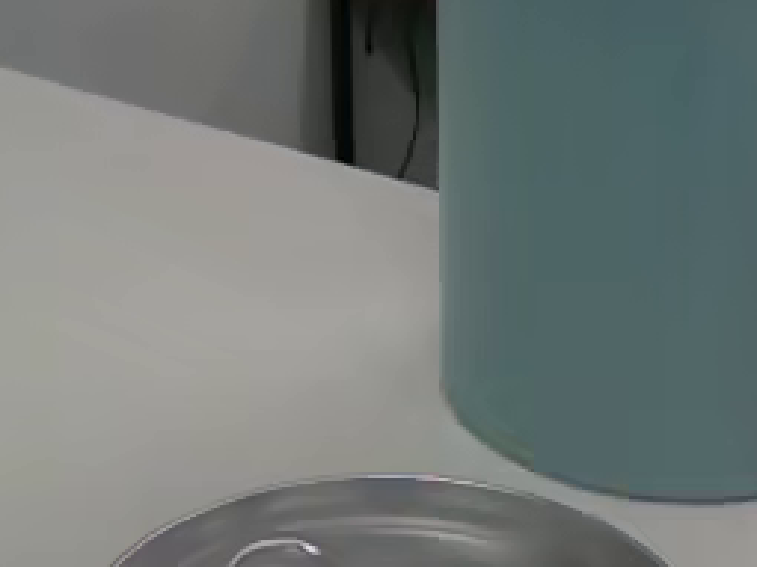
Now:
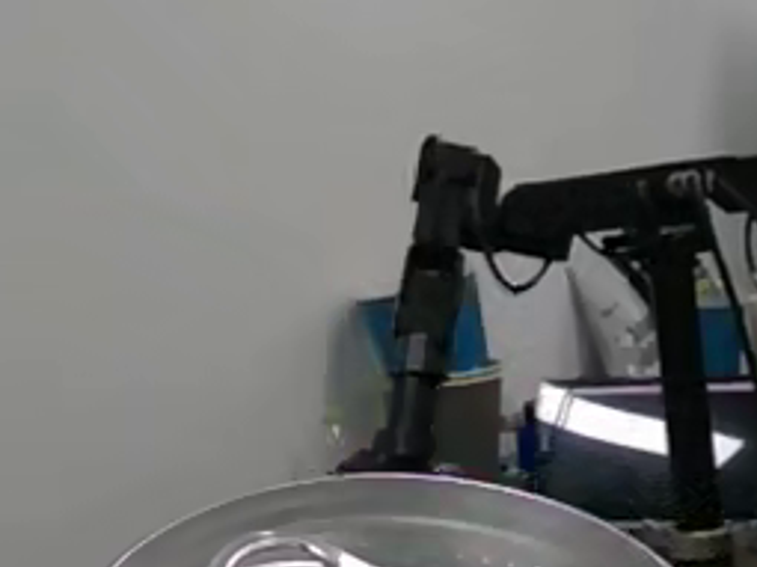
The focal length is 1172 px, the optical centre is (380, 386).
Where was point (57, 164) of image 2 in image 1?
out of view
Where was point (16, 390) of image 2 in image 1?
out of view
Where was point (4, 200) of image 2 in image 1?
out of view
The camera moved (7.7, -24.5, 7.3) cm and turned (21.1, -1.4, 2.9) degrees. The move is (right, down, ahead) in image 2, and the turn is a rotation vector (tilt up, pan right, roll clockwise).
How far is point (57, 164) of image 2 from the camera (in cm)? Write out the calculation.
Match in image 1: out of view, so can't triangulate
Depth by eye: about 151.3 cm
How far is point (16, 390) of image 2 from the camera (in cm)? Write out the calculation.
Match in image 1: out of view, so can't triangulate
Depth by eye: about 147.8 cm
